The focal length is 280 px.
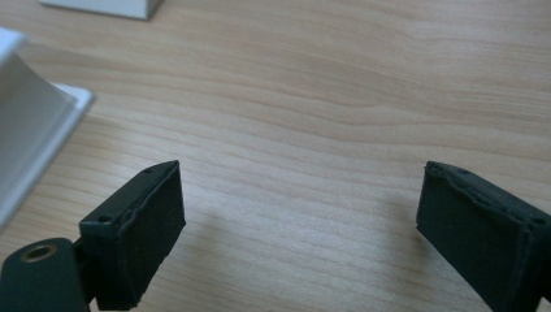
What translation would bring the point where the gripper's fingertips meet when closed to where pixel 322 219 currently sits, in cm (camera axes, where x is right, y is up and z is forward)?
(1.1, -1.7, 0.3)

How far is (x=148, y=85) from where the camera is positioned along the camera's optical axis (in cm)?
14.9

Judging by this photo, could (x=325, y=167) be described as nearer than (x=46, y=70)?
Yes

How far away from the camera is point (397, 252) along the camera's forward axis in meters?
0.11

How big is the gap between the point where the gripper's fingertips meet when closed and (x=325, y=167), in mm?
19

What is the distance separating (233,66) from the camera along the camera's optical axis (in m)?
0.15

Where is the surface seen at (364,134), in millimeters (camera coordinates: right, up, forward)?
(42, 10, 130)

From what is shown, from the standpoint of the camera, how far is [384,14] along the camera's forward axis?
0.16 meters

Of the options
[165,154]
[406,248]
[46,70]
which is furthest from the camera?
[46,70]

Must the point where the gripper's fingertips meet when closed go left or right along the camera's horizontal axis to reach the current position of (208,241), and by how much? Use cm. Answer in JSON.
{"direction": "left", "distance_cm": 3.6}

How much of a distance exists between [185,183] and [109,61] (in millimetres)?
89

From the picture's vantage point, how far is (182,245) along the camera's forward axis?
0.11 meters

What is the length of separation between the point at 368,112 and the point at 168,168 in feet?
0.31

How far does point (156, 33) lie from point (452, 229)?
0.17 meters

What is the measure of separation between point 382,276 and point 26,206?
0.15 m

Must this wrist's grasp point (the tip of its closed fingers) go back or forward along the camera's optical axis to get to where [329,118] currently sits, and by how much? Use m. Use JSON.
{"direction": "forward", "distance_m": 0.022}

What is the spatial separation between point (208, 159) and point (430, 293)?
0.10m

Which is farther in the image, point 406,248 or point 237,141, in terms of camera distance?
point 237,141

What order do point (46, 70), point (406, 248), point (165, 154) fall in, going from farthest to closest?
point (46, 70)
point (165, 154)
point (406, 248)

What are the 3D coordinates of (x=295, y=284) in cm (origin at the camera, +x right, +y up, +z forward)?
(0.8, -4.8, 10.6)

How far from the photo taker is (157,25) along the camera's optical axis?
16.6 cm

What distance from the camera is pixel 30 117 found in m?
0.13

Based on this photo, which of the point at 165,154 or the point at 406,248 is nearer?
the point at 406,248

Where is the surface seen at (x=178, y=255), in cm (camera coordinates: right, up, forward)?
(-3.8, -4.0, 11.3)

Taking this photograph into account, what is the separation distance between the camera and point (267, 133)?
13.3cm

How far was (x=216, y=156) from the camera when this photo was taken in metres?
0.13

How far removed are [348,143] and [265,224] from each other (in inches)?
2.05
